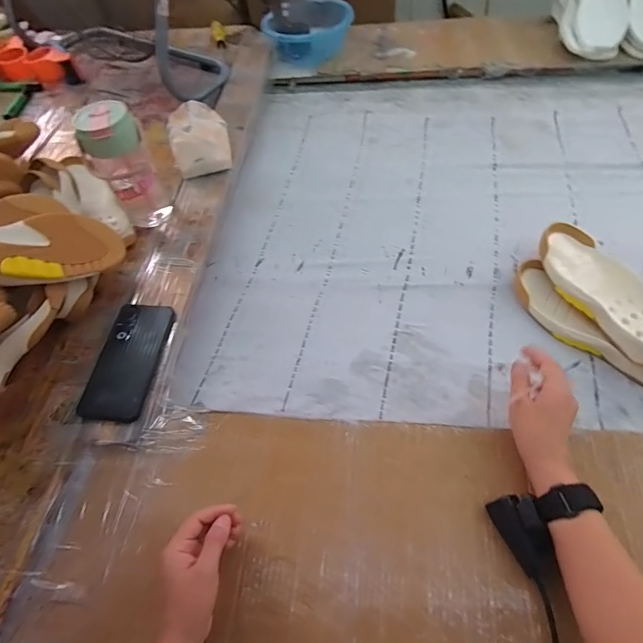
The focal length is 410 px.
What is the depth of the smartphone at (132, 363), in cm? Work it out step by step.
Opposite edges: (147, 305), (104, 421)
Real size across the line of sight: about 16.6 cm
Size in the image = sqrt((147 - 104)^2 + (421 - 305)^2) = 124 px
Depth = focal length * real size / size in the image = 410 * 16.6 / 124 = 54.9 cm
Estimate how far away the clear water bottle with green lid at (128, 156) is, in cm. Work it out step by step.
Opposite edges: (94, 102), (146, 228)
Real size across the line of sight: about 22.1 cm
Size in the image = sqrt((146 - 94)^2 + (228 - 102)^2) = 136 px
Depth = focal length * real size / size in the image = 410 * 22.1 / 136 = 66.6 cm
